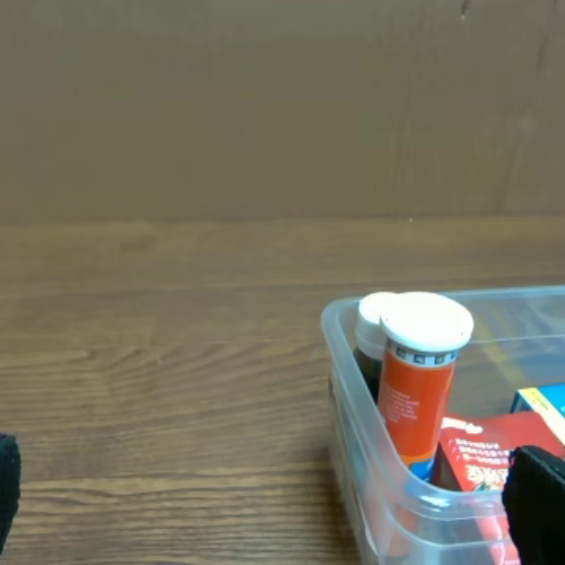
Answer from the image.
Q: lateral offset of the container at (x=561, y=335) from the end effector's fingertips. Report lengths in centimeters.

right by 18.0 centimeters

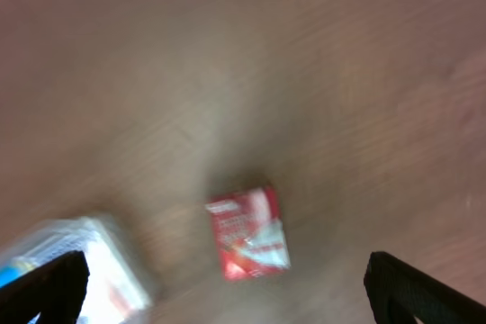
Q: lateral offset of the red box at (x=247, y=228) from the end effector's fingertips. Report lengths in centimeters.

right by 2.6 centimeters

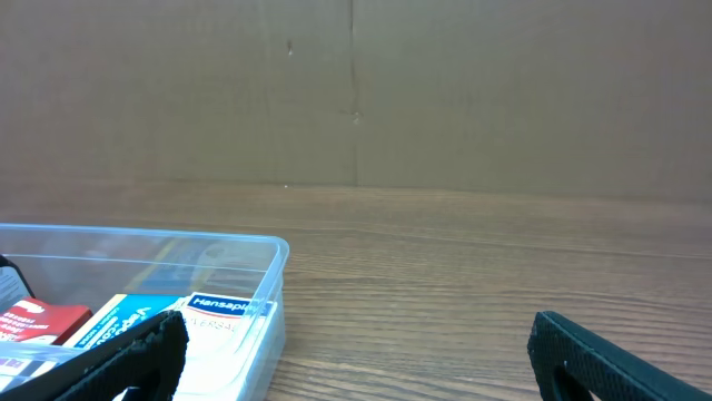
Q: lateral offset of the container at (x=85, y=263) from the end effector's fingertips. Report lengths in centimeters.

left by 26.5 centimeters

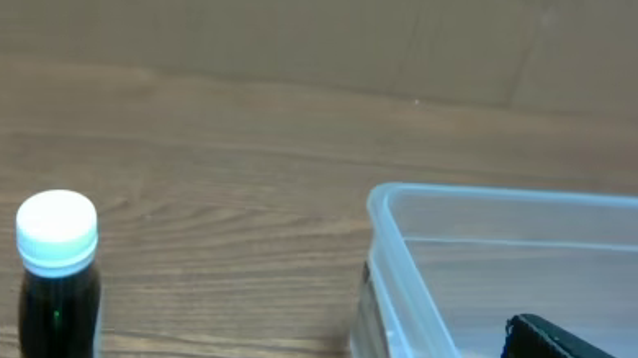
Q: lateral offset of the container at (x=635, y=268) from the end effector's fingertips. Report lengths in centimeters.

right by 24.1 centimeters

